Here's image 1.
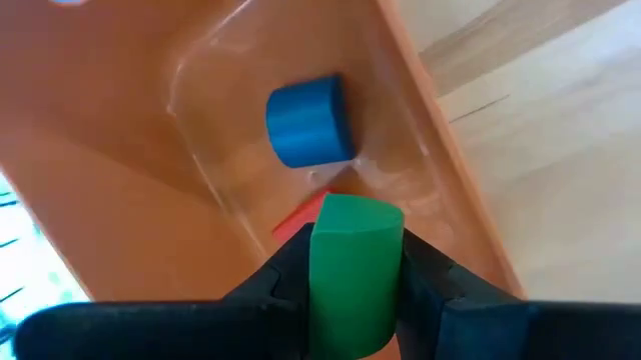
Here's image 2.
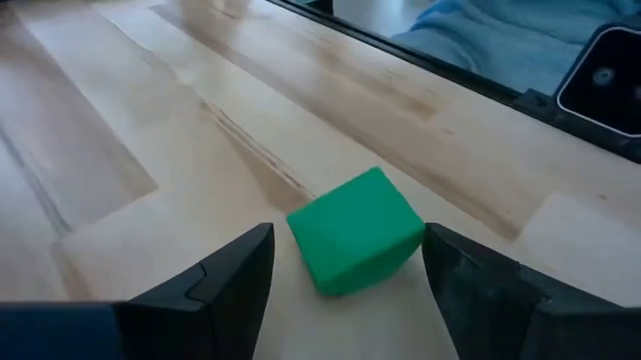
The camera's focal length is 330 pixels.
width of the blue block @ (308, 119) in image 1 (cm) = 3.5
